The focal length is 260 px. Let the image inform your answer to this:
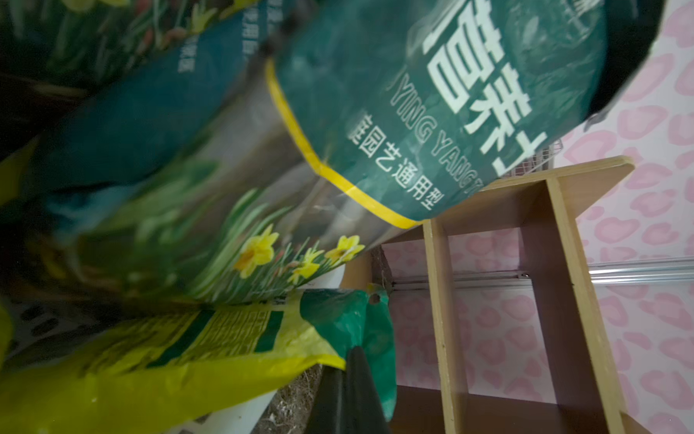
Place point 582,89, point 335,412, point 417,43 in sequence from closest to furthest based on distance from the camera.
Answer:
point 335,412
point 417,43
point 582,89

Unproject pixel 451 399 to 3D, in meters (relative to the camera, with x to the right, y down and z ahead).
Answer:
(0.127, 0.207, 0.320)

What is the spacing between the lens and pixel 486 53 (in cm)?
10.8

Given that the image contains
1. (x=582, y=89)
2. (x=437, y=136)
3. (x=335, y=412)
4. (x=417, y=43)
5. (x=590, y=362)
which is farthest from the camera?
(x=590, y=362)

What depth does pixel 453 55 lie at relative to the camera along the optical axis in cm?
10.1

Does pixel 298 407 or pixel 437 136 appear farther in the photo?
pixel 298 407

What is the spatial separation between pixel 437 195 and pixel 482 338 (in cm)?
65.0

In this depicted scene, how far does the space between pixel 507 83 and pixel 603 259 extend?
76.2 centimetres

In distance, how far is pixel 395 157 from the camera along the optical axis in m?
0.112

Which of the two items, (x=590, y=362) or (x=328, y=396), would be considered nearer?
(x=328, y=396)

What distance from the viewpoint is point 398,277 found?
810 millimetres

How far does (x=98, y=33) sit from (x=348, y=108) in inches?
3.13

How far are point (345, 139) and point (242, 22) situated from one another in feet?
0.154

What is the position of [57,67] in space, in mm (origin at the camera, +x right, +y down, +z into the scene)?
(-90, -43, 79)

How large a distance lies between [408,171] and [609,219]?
0.713 metres

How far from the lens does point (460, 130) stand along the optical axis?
0.397 ft

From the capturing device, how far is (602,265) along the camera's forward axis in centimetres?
63.4

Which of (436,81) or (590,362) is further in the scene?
(590,362)

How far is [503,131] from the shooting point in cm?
13.4

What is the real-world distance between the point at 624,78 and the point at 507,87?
6.5 cm

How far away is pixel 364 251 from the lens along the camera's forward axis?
14.4 cm

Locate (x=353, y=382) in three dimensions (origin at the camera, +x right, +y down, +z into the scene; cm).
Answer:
(0.2, 4.5, 7.6)

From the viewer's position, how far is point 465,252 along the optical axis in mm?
714
